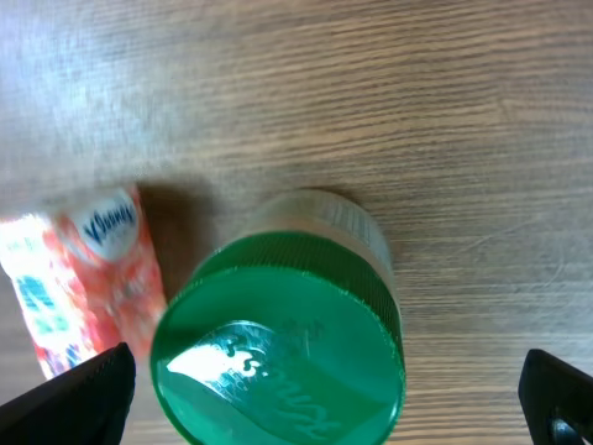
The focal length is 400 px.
Relative to my fingers, the small tissue pack is on my left.
In the photo, the jar is found to the left of the gripper.
Measured along the approach axis, the fingertips are short of the small tissue pack by 4.1 centimetres.
